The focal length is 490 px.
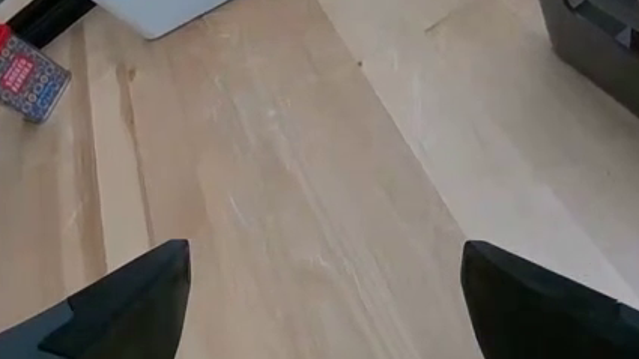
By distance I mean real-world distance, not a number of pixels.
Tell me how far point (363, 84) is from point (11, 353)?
0.956 ft

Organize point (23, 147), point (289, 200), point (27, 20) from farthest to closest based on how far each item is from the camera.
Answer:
point (27, 20) > point (23, 147) > point (289, 200)

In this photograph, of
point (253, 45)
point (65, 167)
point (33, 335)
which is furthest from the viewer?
point (65, 167)

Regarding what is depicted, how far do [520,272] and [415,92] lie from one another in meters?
0.230

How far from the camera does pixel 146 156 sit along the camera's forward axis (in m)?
0.389

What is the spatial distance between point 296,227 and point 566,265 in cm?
14.5

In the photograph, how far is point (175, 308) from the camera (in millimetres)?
92

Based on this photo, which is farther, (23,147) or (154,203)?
(23,147)

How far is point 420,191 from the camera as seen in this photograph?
10.94 inches

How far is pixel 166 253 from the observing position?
0.310ft

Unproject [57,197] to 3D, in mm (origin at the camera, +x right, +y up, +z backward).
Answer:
(-236, -16, -419)

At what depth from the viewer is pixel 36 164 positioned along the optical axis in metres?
0.456

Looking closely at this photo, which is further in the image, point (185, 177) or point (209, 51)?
point (209, 51)

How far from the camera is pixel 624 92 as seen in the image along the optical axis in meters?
0.240

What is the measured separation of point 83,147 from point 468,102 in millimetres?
337

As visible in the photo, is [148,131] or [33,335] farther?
[148,131]

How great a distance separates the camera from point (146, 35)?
1.465 ft

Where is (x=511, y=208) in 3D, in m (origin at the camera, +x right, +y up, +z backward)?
(0.096, -0.014, -0.254)

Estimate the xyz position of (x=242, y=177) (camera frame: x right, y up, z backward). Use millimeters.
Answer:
(-54, 1, -337)

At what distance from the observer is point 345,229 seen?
288 millimetres

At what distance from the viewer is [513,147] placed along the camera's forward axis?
267mm

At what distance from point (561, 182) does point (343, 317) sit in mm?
130

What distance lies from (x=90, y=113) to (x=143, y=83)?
66 millimetres
